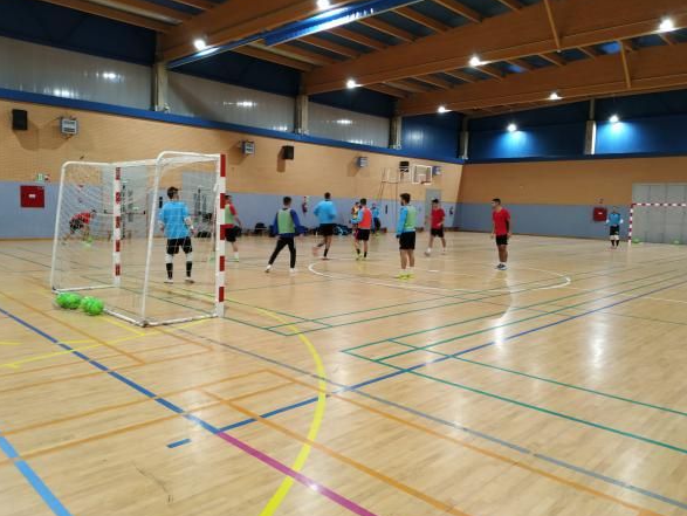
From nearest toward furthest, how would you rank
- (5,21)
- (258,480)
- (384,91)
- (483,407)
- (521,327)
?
(258,480), (483,407), (521,327), (5,21), (384,91)

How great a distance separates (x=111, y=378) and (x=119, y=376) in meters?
0.09

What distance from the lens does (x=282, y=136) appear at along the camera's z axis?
27096mm

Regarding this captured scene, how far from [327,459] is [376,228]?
27553 mm

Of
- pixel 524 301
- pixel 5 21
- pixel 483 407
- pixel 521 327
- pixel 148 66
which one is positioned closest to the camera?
pixel 483 407

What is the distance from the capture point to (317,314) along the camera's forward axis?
319 inches

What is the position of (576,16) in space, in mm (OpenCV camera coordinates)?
(7861, -8145, 17777)

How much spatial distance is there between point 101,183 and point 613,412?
616 inches

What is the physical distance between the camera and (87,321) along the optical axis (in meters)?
7.15

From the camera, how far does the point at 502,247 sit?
14619 mm

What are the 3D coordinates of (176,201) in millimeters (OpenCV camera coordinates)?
(-3329, -1117, 10340)

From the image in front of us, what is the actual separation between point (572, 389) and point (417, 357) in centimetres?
163

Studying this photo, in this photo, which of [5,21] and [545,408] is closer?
[545,408]

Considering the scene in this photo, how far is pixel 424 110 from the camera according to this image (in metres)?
32.1

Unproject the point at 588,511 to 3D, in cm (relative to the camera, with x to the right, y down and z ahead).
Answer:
(138, 144, 302)

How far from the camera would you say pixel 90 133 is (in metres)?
20.5

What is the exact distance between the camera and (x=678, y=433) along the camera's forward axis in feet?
13.7

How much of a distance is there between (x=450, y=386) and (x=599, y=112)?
33136mm

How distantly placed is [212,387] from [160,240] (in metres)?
17.3

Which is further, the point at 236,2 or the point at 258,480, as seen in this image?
the point at 236,2

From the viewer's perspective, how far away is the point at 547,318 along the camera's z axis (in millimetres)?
8302

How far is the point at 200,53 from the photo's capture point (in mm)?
20937

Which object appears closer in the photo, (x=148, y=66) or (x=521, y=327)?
(x=521, y=327)
